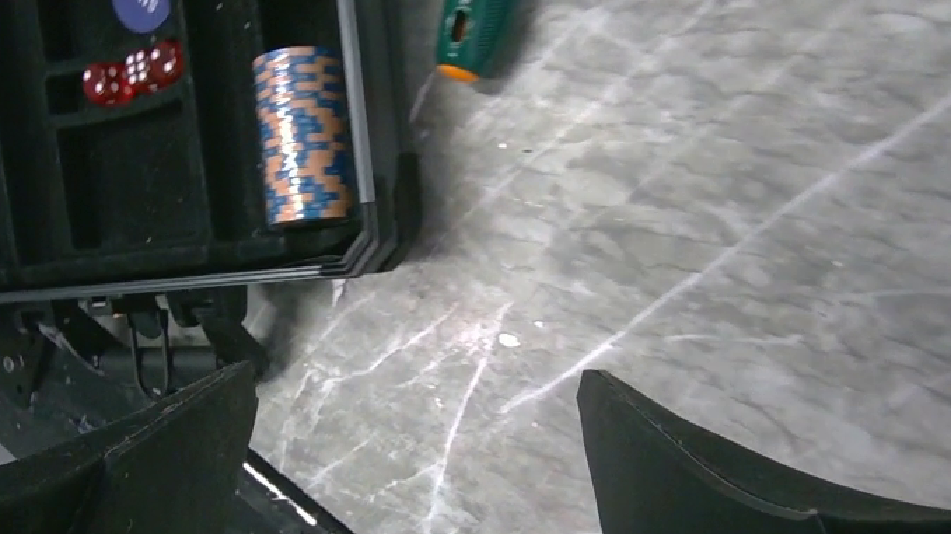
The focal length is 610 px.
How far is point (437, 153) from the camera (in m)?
0.27
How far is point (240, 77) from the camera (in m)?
0.29
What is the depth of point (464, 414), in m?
0.28
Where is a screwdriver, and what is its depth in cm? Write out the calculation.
Location: (474, 17)
Opposite edges: (443, 13), (505, 29)
Span in the image = sqrt((505 - 443)**2 + (29 - 13)**2) = 64 px
Real span ~ 2.4 cm
Distance from the camera = focal length * real span / span in the image = 610 * 2.4 / 64 = 22.9 cm
